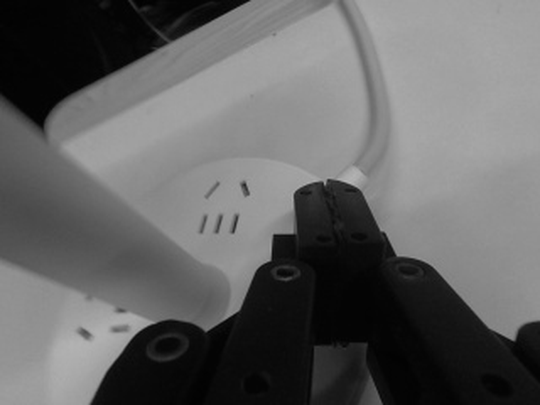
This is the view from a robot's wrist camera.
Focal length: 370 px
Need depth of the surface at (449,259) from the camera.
approximately 12.4 cm

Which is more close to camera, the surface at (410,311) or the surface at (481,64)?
the surface at (410,311)

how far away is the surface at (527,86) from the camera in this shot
approximately 14.6 cm

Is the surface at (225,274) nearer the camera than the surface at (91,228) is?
no

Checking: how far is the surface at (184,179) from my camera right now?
approximately 15.3 cm

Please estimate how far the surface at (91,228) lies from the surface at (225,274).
approximately 5.1 cm

